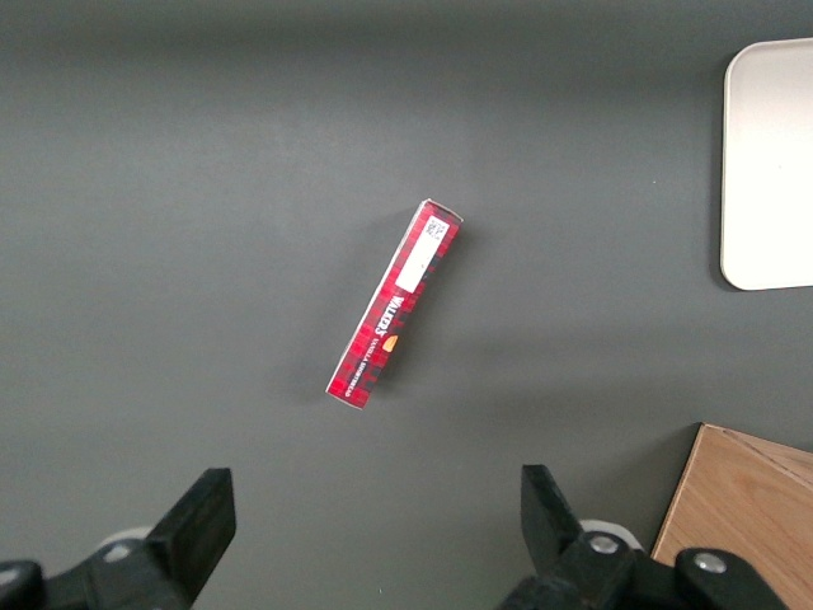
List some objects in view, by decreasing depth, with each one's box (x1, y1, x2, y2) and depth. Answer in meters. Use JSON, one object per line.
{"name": "white plastic tray", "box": [722, 38, 813, 290], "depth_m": 0.555}
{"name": "red plaid box", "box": [326, 200, 462, 409], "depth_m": 0.463}

